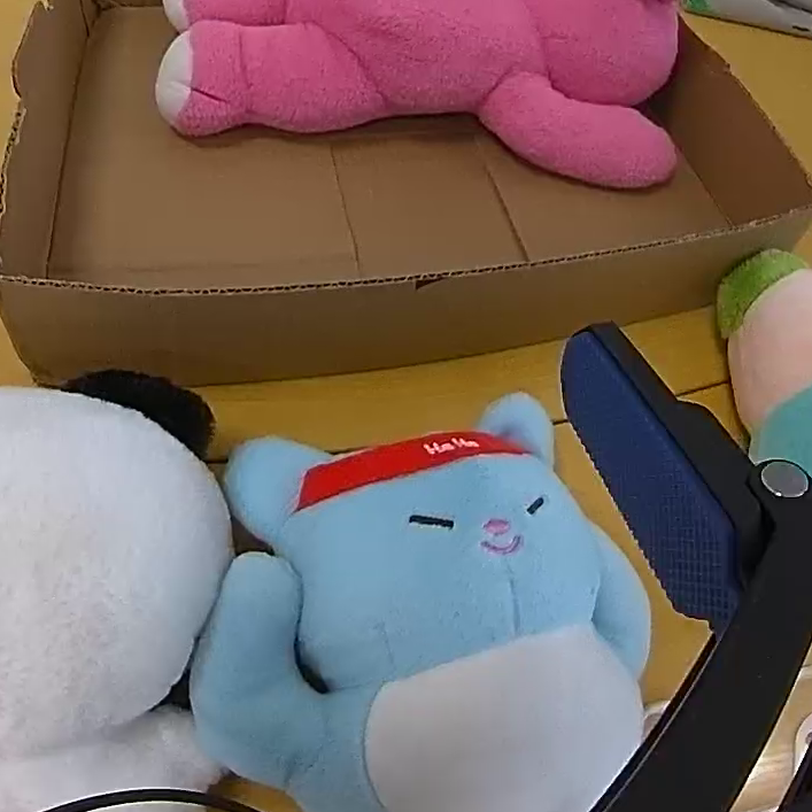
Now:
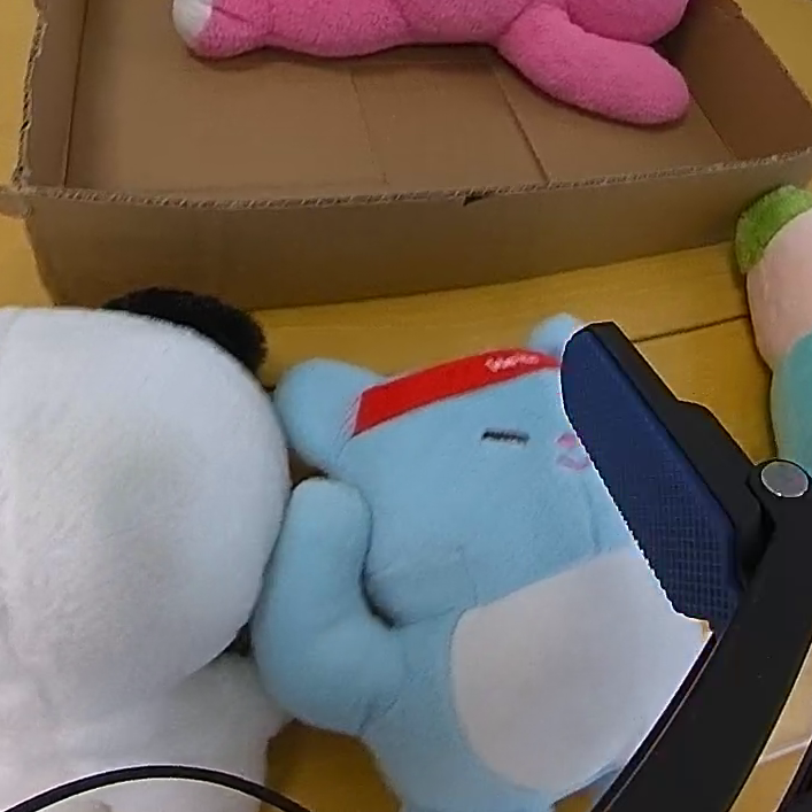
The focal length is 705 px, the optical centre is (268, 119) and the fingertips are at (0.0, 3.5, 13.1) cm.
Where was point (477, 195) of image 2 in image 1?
[427, 280]
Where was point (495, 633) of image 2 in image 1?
[411, 706]
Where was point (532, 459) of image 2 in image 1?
[456, 543]
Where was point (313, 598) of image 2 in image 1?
[244, 663]
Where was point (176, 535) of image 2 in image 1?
[103, 600]
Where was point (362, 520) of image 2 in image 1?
[293, 593]
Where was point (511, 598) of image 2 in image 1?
[430, 673]
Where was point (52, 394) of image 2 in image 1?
[0, 472]
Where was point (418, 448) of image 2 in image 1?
[352, 527]
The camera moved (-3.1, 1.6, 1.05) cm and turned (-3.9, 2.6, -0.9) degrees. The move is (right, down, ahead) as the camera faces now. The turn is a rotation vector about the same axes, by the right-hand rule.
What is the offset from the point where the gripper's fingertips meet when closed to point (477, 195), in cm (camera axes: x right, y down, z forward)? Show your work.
Match in image 1: (427, 280)
Lens distortion: small
Corrected for the turn = (427, 280) rotated by (3.9, -2.6, 0.9) degrees = (390, 231)
Parallax in x = 390 − 477 = -87 px
Pixels from centre = 390 − 268 = 122 px
Depth = (focal length × move right − pixels from centre × move ahead) / parallax = (705 × (-3.1) − 122 × 1.05) / (-87) = (-2185.5 − 128.1) / (-87) = -2313.6 / (-87) = 26.6 cm
Right of the camera ≈ 8.2 cm
Down from the camera ≈ 3.0 cm
Offset = (right, down, depth) − fingertips = (8.2, 3.0, 26.6) − (0.0, 3.5, 13.1) = (8.2, -0.5, 13.5) cm
If I closed now, would that point be between the fingertips? no
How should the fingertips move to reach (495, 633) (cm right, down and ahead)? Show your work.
Match in image 1: (411, 706)
Lens distortion: too large to triangulate
Estimated depth ≈ 14.9 cm
Right of the camera ≈ 6.3 cm
Down from the camera ≈ 14.2 cm
Offset = (right, down, depth) − fingertips = (6.3, 14.2, 14.9) − (0.0, 3.5, 13.1) = (6.3, 10.7, 1.8) cm
If I closed now, would that point be between the fingertips? no
